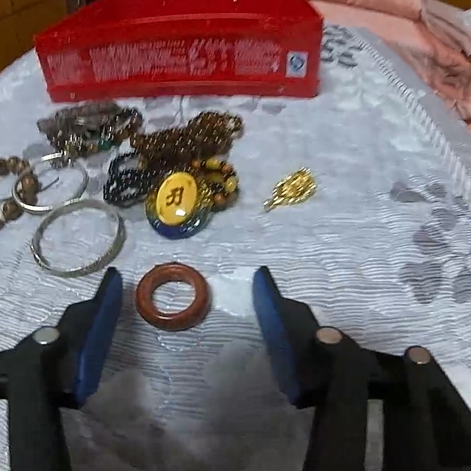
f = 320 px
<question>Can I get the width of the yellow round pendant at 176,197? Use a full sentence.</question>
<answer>Side to side, the width of the yellow round pendant at 176,197 is about 2.1 centimeters.</answer>
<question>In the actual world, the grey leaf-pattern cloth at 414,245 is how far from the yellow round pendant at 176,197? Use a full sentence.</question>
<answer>The grey leaf-pattern cloth at 414,245 and the yellow round pendant at 176,197 sit about 12.0 centimeters from each other.</answer>
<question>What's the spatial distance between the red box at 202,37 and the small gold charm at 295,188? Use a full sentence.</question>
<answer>Between the red box at 202,37 and the small gold charm at 295,188, the distance is 13.3 centimeters.</answer>
